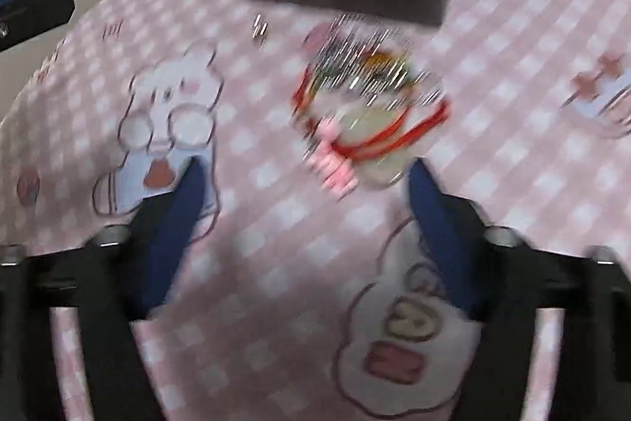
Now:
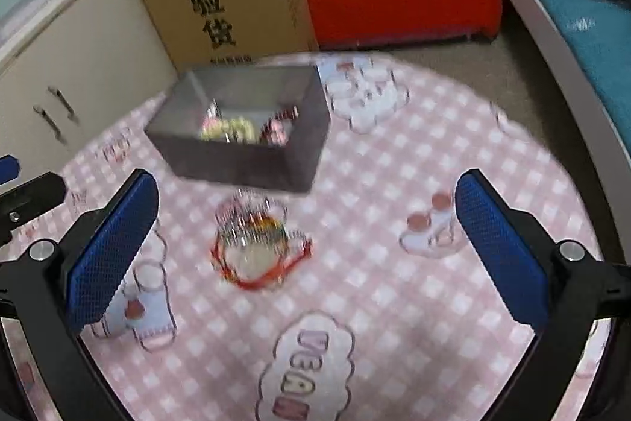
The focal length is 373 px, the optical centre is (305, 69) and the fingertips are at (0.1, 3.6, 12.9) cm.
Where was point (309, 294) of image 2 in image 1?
[443, 171]
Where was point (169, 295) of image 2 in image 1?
[216, 157]
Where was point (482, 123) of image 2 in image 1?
out of view
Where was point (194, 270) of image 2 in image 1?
[262, 121]
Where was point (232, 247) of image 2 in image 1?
[327, 90]
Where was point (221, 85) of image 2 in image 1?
out of view
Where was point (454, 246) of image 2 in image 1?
[629, 127]
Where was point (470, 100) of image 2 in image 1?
out of view
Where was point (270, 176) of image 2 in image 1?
[387, 0]
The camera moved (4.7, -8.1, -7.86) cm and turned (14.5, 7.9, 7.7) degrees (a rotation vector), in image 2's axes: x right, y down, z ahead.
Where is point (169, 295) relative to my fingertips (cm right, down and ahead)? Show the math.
Match in image 1: (216, 157)
Lens distortion: too large to triangulate
Depth by eye ≈ 24.2 cm
Right of the camera ≈ -10.9 cm
Down from the camera ≈ 18.0 cm
From the fingertips = (right, down, depth) − fingertips = (-10.9, 18.0, 24.2) − (0.1, 3.6, 12.9) = (-11.0, 14.4, 11.3) cm
Between the fingers? no
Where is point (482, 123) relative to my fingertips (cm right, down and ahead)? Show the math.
Match in image 1: out of view, so can't triangulate
Depth by eye ≈ 30.7 cm
Right of the camera ≈ 15.9 cm
Down from the camera ≈ 4.9 cm
From the fingertips = (right, down, depth) − fingertips = (15.9, 4.9, 30.7) − (0.1, 3.6, 12.9) = (15.8, 1.3, 17.8) cm
Between the fingers? no
